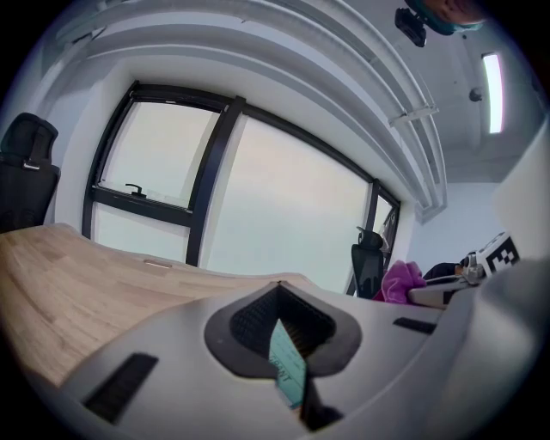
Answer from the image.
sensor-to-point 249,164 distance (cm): 85.3
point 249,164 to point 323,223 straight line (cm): 79.0
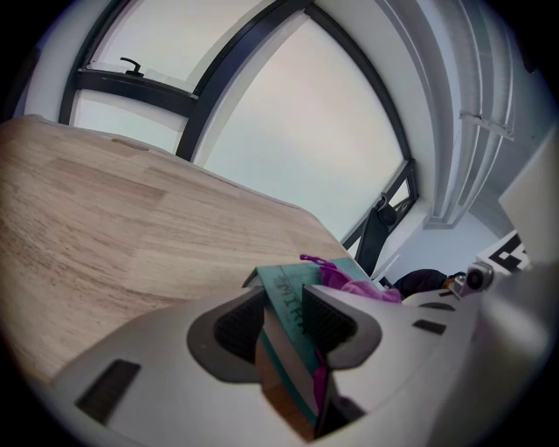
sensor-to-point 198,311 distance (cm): 5.5
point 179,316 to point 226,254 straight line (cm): 10.3
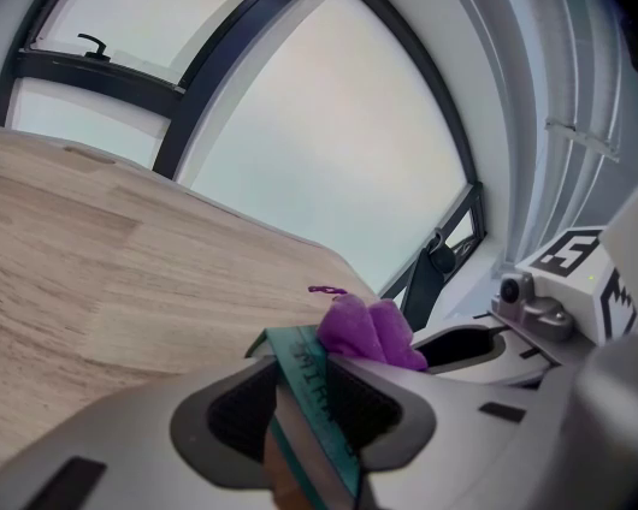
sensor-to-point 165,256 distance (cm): 13.5
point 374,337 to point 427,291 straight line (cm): 89.1
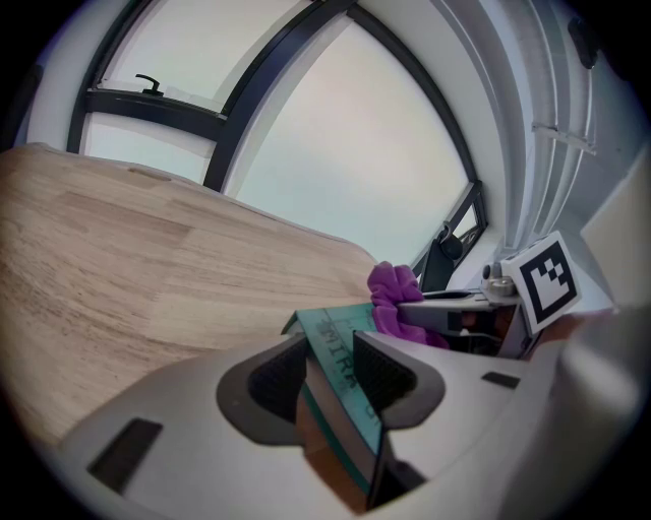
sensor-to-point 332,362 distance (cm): 9.0
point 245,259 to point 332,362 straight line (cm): 15.5
